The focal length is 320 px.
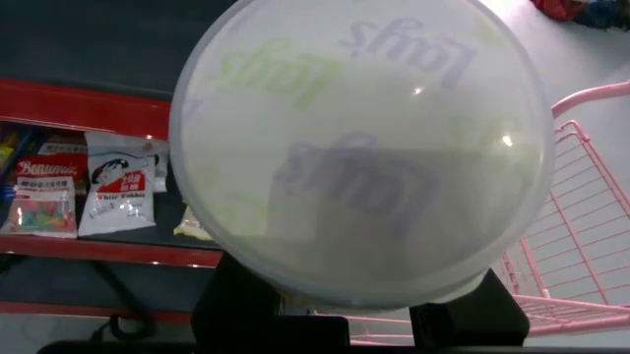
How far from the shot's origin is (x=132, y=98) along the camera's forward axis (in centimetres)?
29.8

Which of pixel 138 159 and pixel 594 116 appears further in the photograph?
pixel 594 116

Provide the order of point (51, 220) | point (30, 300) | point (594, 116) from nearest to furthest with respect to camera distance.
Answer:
1. point (51, 220)
2. point (30, 300)
3. point (594, 116)

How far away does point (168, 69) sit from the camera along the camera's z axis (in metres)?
0.325

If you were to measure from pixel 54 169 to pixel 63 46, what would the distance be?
43.6cm

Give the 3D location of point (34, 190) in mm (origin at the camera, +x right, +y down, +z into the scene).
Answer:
(-545, 20, 624)

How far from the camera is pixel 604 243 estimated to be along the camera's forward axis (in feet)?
5.054

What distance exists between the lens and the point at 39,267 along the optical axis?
953 millimetres

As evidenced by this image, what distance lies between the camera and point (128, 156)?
2.220ft

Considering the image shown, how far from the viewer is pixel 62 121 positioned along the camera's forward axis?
0.996ft

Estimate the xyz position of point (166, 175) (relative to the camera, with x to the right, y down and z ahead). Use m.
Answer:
(-0.324, -0.009, 0.705)

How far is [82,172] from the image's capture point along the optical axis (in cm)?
65.1

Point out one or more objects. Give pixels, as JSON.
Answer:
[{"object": "pale-lidded chip can", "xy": [359, 147]}]

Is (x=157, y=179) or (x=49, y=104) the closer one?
(x=49, y=104)

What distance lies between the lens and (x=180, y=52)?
0.342 meters

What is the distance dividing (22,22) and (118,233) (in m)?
0.421

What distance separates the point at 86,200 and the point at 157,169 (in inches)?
5.76

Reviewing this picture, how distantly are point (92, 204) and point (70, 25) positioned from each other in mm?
412
